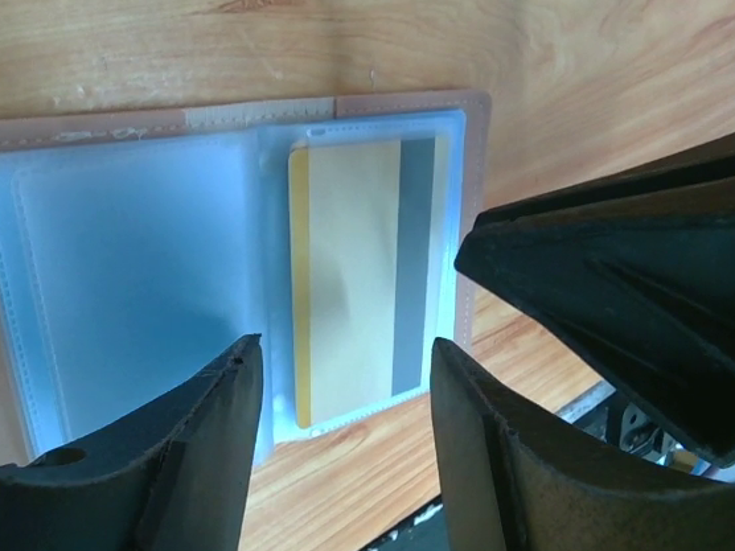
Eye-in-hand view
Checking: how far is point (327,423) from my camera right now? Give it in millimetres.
181 mm
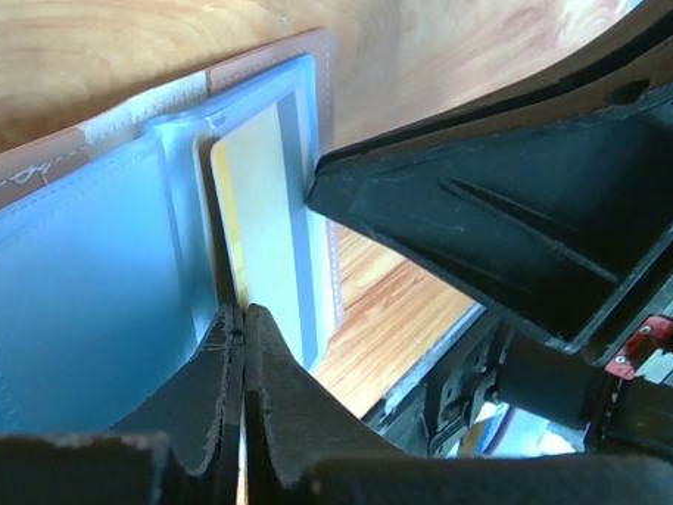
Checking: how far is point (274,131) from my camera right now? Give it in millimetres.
164 mm
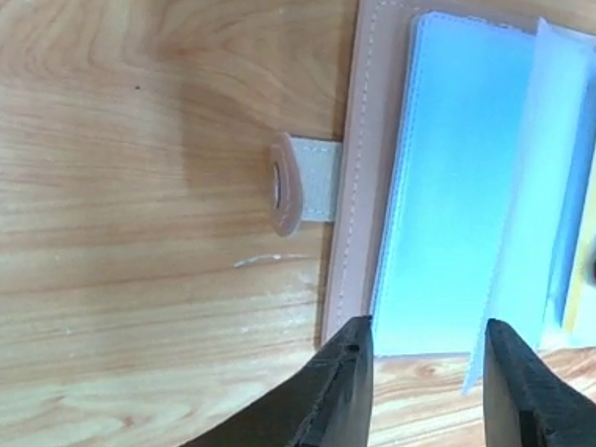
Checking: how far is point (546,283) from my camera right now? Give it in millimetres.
210 mm
